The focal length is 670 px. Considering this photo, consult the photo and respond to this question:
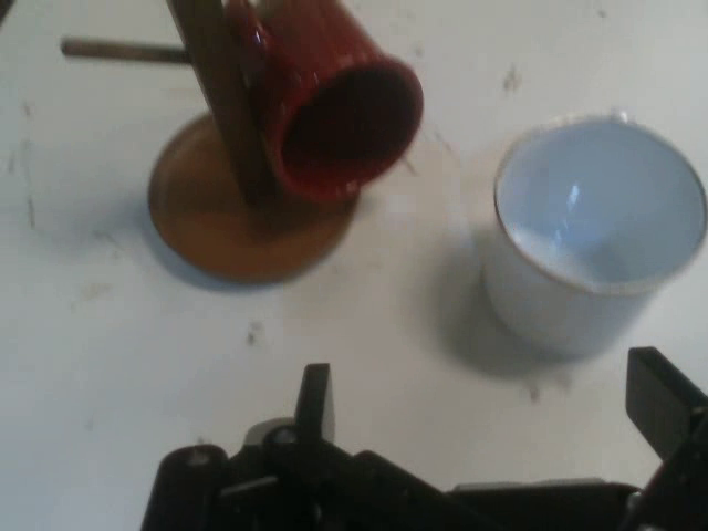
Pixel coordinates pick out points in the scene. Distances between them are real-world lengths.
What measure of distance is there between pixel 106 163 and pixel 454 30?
0.957 ft

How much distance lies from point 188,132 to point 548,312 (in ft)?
0.913

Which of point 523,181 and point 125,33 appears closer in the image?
point 523,181

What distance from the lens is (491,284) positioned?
1.343 feet

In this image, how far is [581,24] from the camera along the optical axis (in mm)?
540

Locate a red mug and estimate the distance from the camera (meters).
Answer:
[332, 110], 0.444 meters

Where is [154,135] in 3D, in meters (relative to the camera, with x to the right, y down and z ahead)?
(-0.152, -0.098, 0.508)

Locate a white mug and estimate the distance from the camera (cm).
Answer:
(592, 238), 40.9 cm

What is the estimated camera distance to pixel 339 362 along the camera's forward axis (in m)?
0.412

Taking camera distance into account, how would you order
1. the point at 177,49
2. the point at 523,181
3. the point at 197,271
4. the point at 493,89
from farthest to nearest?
the point at 493,89, the point at 197,271, the point at 523,181, the point at 177,49

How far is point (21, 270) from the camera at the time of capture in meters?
0.456

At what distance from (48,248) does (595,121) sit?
0.360m

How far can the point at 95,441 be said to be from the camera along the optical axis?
0.398m

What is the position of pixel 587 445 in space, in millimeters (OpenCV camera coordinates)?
(131, 102, 381)

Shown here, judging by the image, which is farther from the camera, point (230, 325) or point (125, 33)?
point (125, 33)

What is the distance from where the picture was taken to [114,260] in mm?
457

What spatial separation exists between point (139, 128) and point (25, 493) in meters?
0.268

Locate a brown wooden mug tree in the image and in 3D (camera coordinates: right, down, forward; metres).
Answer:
(227,215), at (-0.087, -0.034, 0.454)

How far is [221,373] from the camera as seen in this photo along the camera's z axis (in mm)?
413

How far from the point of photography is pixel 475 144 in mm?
489
